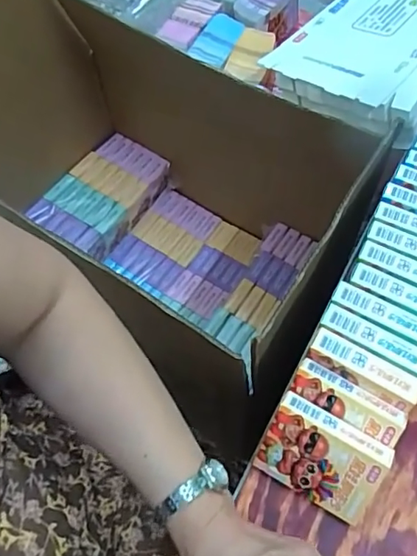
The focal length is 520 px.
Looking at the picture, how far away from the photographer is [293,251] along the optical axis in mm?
907

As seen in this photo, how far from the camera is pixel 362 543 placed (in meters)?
0.420

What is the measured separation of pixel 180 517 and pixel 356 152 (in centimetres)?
45.7

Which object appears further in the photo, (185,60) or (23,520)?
(185,60)

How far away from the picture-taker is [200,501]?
1.198 ft

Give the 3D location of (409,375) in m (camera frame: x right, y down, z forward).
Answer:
(0.160, 0.077, 0.408)

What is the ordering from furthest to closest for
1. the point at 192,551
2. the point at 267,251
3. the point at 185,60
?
the point at 267,251
the point at 185,60
the point at 192,551

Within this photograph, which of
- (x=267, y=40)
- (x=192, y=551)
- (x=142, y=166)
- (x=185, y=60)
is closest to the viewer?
(x=192, y=551)

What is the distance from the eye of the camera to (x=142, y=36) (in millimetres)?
682

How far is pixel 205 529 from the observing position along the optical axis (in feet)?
1.168

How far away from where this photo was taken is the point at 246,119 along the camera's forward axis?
67.1cm

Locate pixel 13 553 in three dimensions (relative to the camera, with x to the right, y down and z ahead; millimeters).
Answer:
(-117, 166, 349)

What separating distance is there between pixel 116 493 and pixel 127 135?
2.413 ft

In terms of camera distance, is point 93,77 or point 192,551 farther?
point 93,77

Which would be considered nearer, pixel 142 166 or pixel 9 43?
pixel 9 43

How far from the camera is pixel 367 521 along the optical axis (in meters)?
0.425

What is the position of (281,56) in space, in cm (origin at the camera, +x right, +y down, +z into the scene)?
(9.7, -29.4, 66.2)

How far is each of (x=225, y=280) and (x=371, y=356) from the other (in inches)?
23.62

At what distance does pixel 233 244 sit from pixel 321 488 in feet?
2.212

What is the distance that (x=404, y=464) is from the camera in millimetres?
441

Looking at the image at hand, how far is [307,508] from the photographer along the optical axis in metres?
0.432

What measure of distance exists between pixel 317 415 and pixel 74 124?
746 mm

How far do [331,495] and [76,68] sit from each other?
770 millimetres
